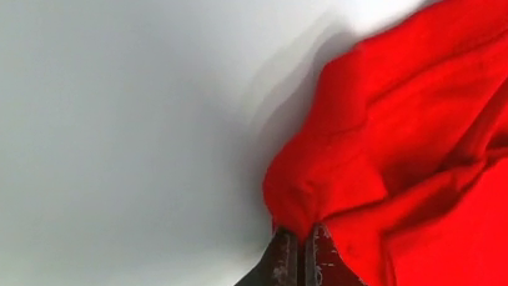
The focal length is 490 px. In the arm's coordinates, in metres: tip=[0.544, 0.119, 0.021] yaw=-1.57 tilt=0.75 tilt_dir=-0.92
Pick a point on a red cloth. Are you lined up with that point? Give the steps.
Red cloth: pixel (454, 154)
Spot straight below the gripper: (284, 218)
Error right in the picture ≈ 0.076 m
Error up in the picture ≈ 0.004 m
Picture right, in the arm's axes = (cos(yaw), sin(yaw)) = (cos(-1.57), sin(-1.57)) = (0.001, -1.000)
Picture up, in the arm's axes = (-sin(yaw), cos(yaw)) = (1.000, 0.001)
Move = error right · picture right + error up · picture up = 0.076 · (0.001, -1.000) + 0.004 · (1.000, 0.001) = (0.004, -0.076) m
New position = tip + move = (0.544, 0.119) + (0.004, -0.076) = (0.548, 0.043) m
Length of the move = √(0.004² + (-0.076)²) = 0.076 m
Lined up (within 0.02 m)? 0.076 ≥ 0.02, so no
